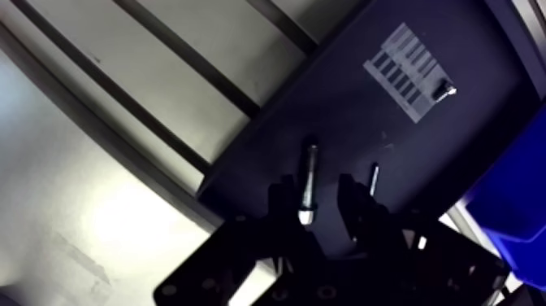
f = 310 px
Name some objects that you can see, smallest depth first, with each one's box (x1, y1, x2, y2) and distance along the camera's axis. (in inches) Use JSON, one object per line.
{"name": "small metal screw", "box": [432, 80, 457, 103], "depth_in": 6.2}
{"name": "black plastic tray", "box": [198, 0, 541, 255], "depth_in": 7.3}
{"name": "silver metal bolt", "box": [298, 144, 318, 225], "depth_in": 7.5}

